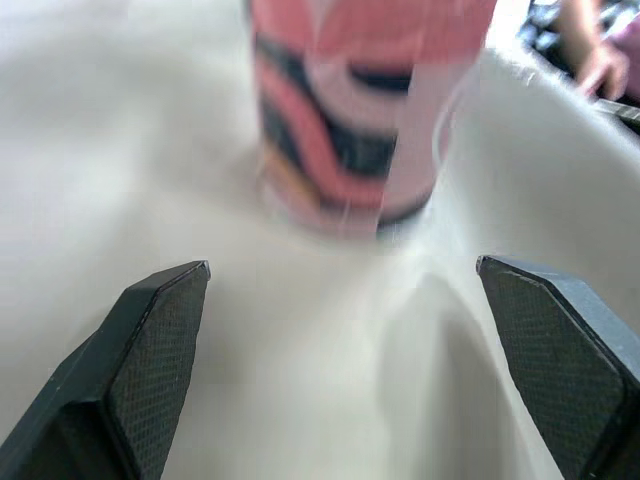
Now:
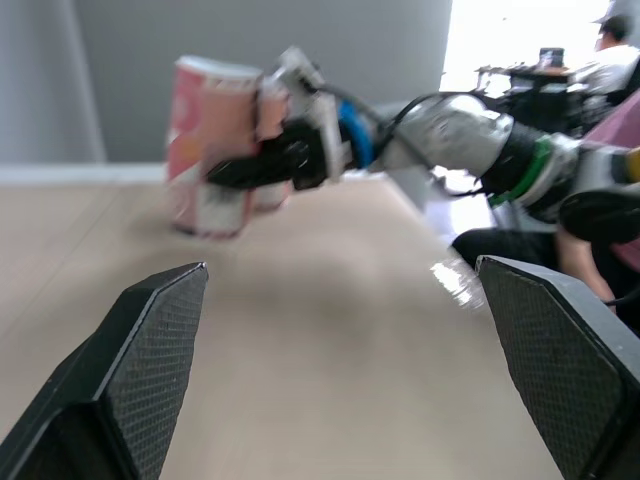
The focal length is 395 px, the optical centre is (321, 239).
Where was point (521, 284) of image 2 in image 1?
on the gripper
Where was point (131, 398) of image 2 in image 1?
on the gripper
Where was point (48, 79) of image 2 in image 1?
out of view
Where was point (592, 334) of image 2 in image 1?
on the gripper
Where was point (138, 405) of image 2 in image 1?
on the gripper
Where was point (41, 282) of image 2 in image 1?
out of view
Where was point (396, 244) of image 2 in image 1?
out of view
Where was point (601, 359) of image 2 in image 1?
on the gripper
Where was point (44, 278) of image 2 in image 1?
out of view
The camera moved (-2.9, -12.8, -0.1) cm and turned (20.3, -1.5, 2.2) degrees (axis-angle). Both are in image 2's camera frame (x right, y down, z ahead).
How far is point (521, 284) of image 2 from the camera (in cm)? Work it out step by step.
In image 1: it moves with the camera, so can't triangulate
Depth: about 8.2 cm
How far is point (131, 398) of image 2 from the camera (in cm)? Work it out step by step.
In image 1: it moves with the camera, so can't triangulate
Depth: about 6.2 cm
